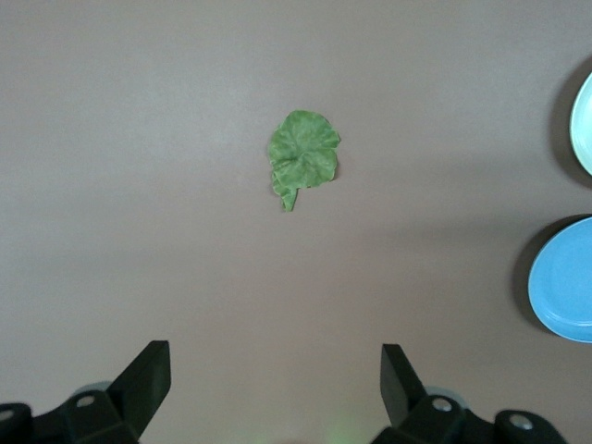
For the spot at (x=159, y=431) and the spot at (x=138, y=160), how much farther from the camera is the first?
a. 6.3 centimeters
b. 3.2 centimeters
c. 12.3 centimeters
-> c
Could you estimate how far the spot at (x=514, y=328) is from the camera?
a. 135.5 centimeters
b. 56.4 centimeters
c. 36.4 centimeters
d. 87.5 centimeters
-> b
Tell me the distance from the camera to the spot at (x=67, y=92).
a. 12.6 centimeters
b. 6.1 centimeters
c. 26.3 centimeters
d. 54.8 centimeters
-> d
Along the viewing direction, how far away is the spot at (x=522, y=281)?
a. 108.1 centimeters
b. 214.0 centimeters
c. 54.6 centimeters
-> c
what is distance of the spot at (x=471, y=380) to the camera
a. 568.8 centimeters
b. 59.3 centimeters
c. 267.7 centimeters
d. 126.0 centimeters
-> b
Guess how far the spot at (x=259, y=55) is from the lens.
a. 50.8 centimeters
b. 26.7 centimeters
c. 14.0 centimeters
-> a
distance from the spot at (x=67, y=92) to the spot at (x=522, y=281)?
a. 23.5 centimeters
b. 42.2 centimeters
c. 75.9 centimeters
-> c
